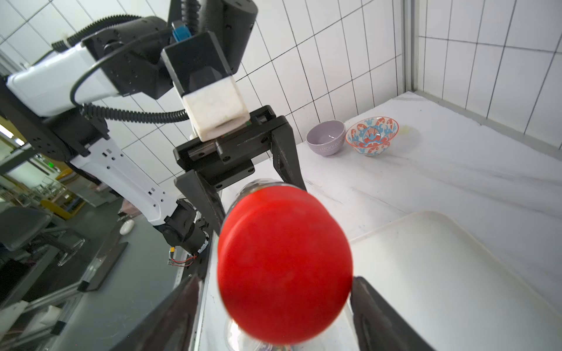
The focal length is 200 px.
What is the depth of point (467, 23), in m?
0.42
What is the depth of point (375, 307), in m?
0.07
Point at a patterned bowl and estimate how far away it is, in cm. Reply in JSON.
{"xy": [372, 134], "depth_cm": 54.2}
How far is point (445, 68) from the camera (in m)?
0.51
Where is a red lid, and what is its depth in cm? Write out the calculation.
Position in the image: (284, 261)
Edges: (217, 257), (353, 269)
Size in the image = √((353 − 217)² + (269 − 257)²) = 137 px
Physical size ≈ 6.0 cm
Depth = focal length × physical size / size in the image = 200 × 6.0 / 137 = 8.8 cm
